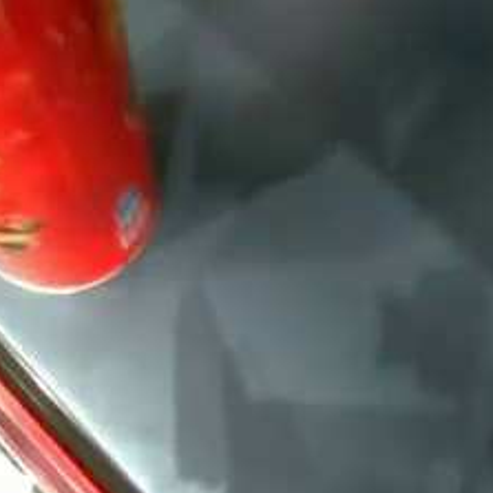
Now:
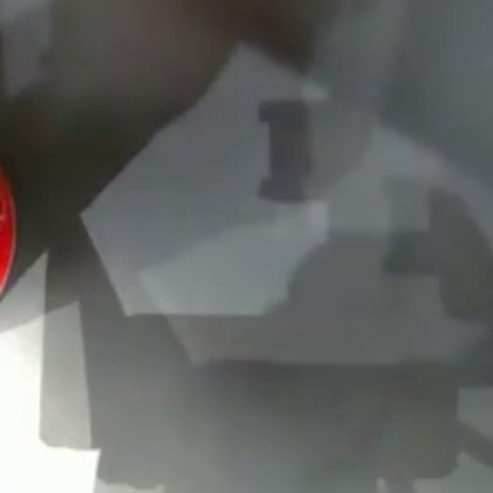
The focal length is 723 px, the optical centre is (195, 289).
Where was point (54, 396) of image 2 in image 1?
[113, 310]
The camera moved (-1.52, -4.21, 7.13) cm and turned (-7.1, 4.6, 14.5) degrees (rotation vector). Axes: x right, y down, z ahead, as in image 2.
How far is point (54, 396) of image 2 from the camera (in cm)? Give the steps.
Match in image 1: (113, 310)
Lens distortion: small
Without the rotation = (113, 310) rotated by (7.1, -4.6, -14.5) degrees = (50, 248)
Parallax in y = 248 - 396 = -148 px
Pixels from centre = 248 - 289 = -41 px
Depth = (focal length * move down - pixels from centre * move ahead) / parallax = (723 * (-4.21) - (-41) * 7.13) / (-148) = (-3043.83 - (-292.33)) / (-148) = -2751.5 / (-148) = 18.6 cm
